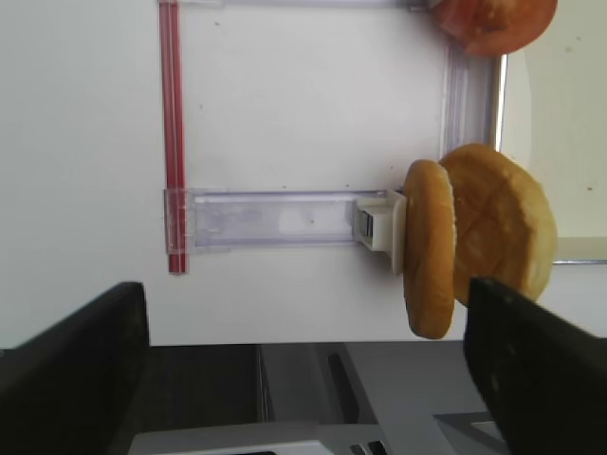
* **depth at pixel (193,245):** 11.2 inches.
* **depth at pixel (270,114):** 10.8 inches.
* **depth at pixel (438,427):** 20.4 inches.
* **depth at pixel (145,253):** 11.1 inches.
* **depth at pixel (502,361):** 3.8 inches.
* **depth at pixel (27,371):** 3.0 inches.
